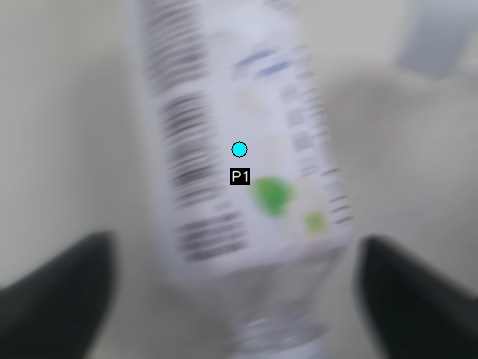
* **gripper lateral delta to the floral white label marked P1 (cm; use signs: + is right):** -0.1
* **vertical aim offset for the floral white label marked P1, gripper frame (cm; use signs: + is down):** -3.9
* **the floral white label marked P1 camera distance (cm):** 10.2
